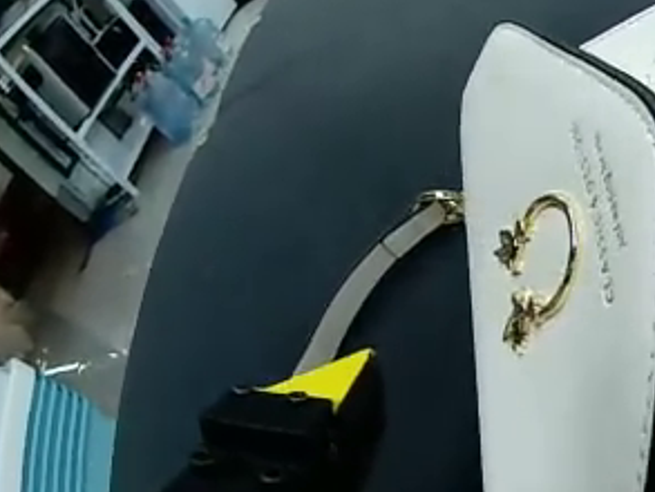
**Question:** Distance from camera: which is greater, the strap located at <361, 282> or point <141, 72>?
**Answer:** My answer is point <141, 72>.

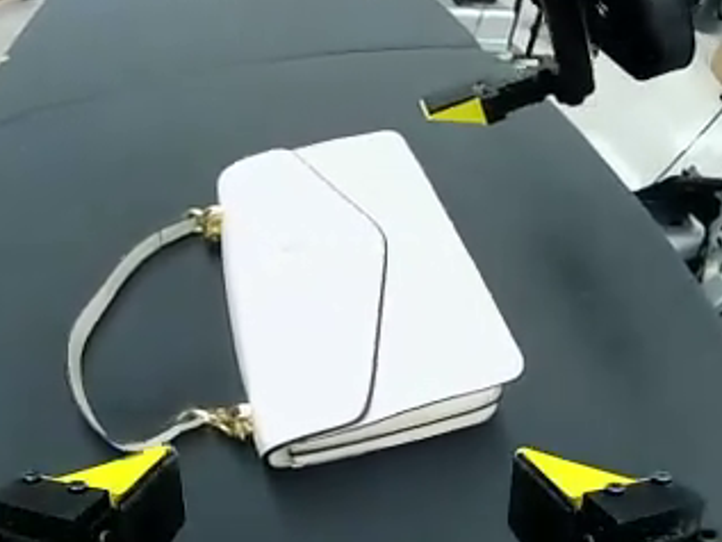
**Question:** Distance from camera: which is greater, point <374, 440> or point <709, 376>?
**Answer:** My answer is point <709, 376>.

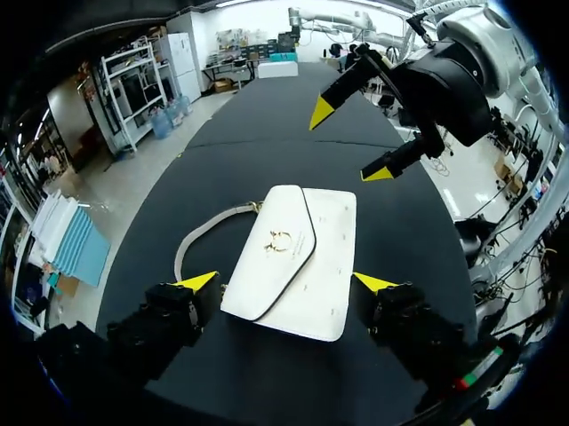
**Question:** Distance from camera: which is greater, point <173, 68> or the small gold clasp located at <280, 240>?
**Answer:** My answer is point <173, 68>.

